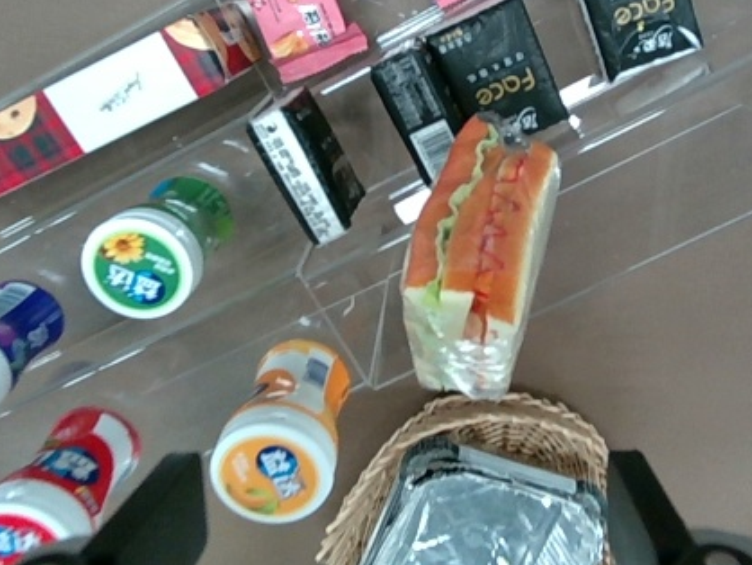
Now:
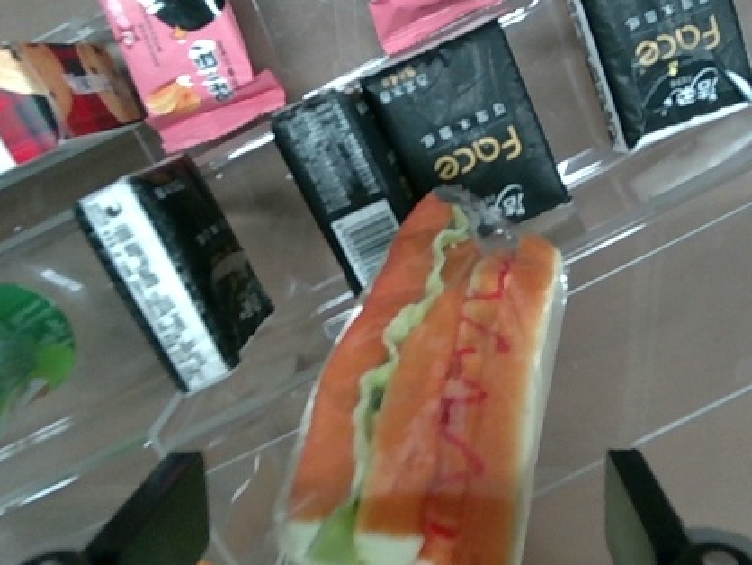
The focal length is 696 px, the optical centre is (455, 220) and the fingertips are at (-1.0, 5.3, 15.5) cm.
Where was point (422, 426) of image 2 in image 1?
[472, 246]
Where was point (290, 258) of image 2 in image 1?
[370, 158]
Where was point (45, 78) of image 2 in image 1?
[213, 37]
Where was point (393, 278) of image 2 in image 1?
[452, 169]
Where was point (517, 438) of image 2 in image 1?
[522, 252]
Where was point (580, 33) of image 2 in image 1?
[577, 0]
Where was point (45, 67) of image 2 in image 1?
[211, 29]
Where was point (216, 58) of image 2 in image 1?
[319, 15]
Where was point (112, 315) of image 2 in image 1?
[255, 198]
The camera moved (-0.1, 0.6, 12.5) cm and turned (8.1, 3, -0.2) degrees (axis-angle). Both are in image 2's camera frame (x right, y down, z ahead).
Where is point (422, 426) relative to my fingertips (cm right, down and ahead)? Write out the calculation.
In image 1: (472, 246)
Lens distortion: small
With the camera's turn undone = (472, 246) rotated by (-8.1, -3, 0.2) degrees = (435, 346)
Parallax in y = 346 - 426 = -80 px
Pixels from centre = 346 - 220 = 126 px
Depth = (focal length * move down - pixels from centre * move ahead) / parallax = (696 * 0.6 - 126 * 12.5) / (-80) = (417.6 - 1575) / (-80) = -1157.4 / (-80) = 14.5 cm
Right of the camera = (x - centre x) * depth / focal length = (422 - 455) * 14.5 / 696 = -0.7 cm
Down from the camera = (y - centre y) * depth / focal length = (426 - 220) * 14.5 / 696 = 4.3 cm
Offset = (right, down, depth) - fingertips = (-0.7, 4.3, 14.5) - (-1.0, 5.3, 15.5) = (0.3, -1.0, -1.0) cm
If I closed now, would that point be between the fingertips? maybe
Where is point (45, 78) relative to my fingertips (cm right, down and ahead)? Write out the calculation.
In image 1: (213, 37)
Lens distortion: small
With the camera's turn undone = (213, 37) rotated by (-8.1, -3, 0.2) degrees = (179, 136)
Parallax in x = 179 - 45 = 134 px
Pixels from centre = 179 - 455 = -276 px
Depth = (focal length * move right - pixels from centre * move ahead) / parallax = (696 * (-0.1) - (-276) * 12.5) / 134 = (-69.6 - (-3450)) / 134 = 3380.4 / 134 = 25.2 cm
Right of the camera: about -15.0 cm
Down from the camera: about -5.2 cm
Offset = (right, down, depth) - fingertips = (-15.0, -5.2, 25.2) - (-1.0, 5.3, 15.5) = (-14.0, -10.5, 9.7) cm
If I closed now, would that point be between the fingertips? no
